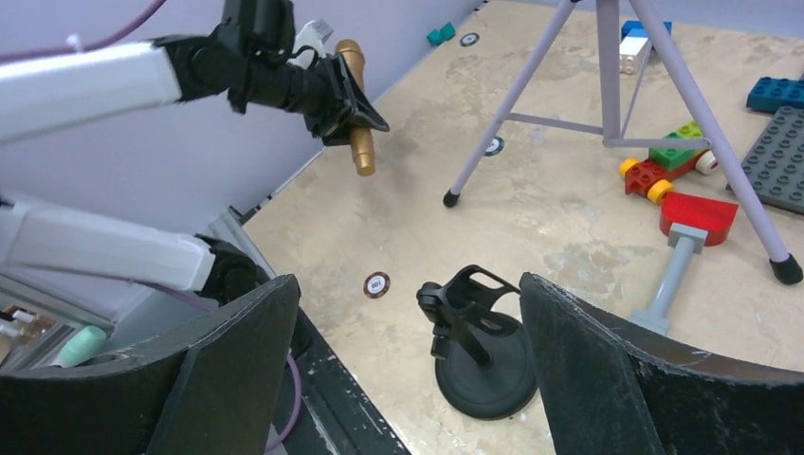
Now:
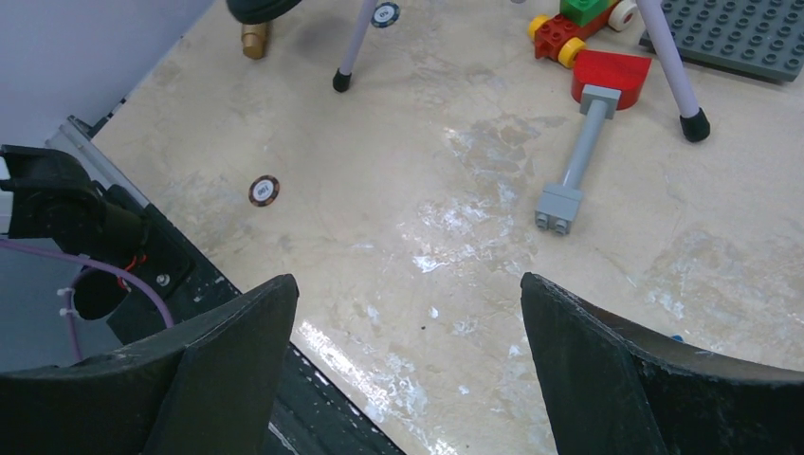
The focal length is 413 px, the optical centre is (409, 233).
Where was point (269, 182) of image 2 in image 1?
[382, 278]
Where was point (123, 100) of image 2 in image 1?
[269, 197]
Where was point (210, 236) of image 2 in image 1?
[327, 318]
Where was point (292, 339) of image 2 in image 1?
[390, 423]
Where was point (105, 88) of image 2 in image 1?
[258, 186]
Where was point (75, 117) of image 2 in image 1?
[233, 207]
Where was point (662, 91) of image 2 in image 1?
[750, 233]
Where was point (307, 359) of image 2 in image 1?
[401, 443]
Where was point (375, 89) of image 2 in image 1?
[479, 208]
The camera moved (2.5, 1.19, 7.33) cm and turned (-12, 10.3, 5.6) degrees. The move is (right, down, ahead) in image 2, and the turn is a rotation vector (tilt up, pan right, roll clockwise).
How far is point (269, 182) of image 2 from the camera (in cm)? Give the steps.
Match in image 1: (382, 278)
Lens distortion: small
Corrected for the turn = (382, 278) rotated by (12, -10.3, -5.6) degrees = (306, 197)
Disparity in x = 306 - 269 = 37 px
Pixels from centre = 306 - 409 = -103 px
Depth = (focal length · move right - pixels from centre · move ahead) / disparity = (413 · 2.5 - (-103) · 7.33) / 37 = (1032.5 - (-754.99)) / 37 = 1787.49 / 37 = 48.3 cm
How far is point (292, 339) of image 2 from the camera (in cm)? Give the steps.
Match in image 1: (390, 423)
Lens distortion: small
Corrected for the turn = (390, 423) rotated by (12, -10.3, -5.6) degrees = (332, 333)
Disparity in x = 332 - 292 = 40 px
Pixels from centre = 332 - 409 = -77 px
Depth = (focal length · move right - pixels from centre · move ahead) / disparity = (413 · 2.5 - (-77) · 7.33) / 40 = (1032.5 - (-564.41)) / 40 = 1596.91 / 40 = 39.9 cm
